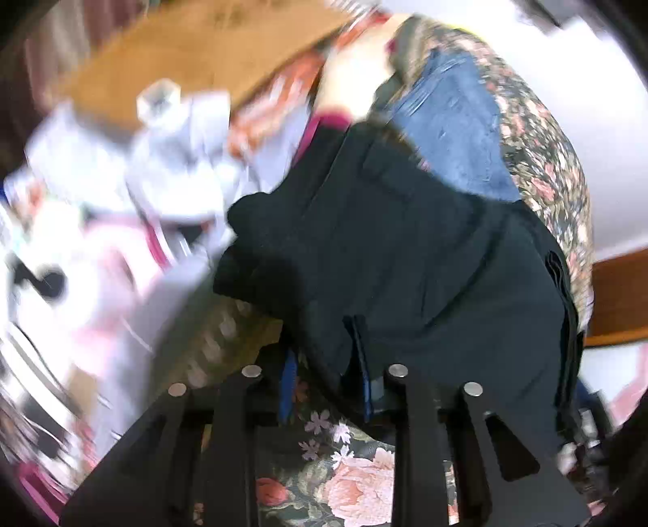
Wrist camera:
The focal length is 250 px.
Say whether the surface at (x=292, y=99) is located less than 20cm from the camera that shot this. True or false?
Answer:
False
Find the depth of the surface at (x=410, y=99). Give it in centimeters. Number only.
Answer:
28.0
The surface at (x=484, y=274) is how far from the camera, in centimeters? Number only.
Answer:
15.7
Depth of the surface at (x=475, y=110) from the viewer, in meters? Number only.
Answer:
0.339
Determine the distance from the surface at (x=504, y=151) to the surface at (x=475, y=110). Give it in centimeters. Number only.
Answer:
10.6
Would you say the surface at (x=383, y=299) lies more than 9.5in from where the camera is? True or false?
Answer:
False
